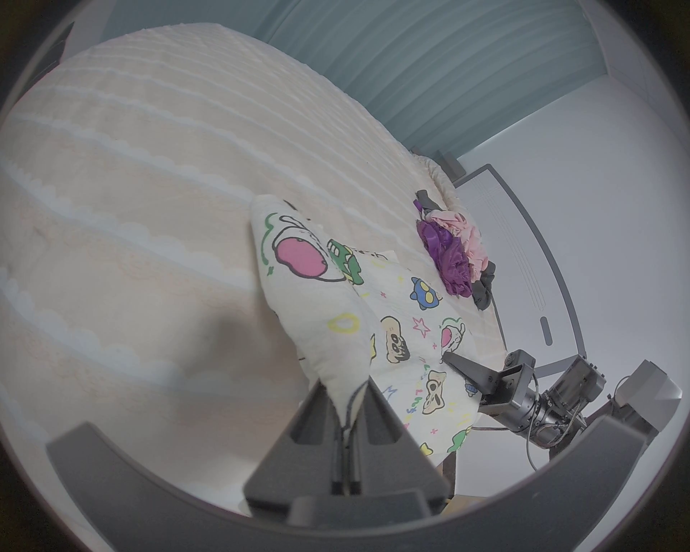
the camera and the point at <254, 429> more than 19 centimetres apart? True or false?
false

